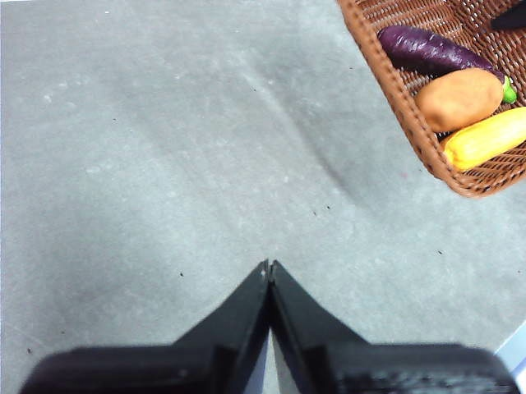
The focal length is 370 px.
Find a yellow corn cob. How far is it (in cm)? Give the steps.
Pixel: (477, 143)
Edges: (480, 121), (497, 154)
Apparent span = √((497 - 480)² + (154 - 121)²) = 37 px
Actual span ≈ 3.4 cm
Depth = focal length × actual span / apparent span = 370 × 3.4 / 37 = 34.0 cm
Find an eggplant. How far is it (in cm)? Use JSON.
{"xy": [413, 48], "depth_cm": 37.0}
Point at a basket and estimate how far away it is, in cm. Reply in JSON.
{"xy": [463, 20], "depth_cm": 42.0}
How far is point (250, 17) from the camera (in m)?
0.740
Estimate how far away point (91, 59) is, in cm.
55.8
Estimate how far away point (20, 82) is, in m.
0.497
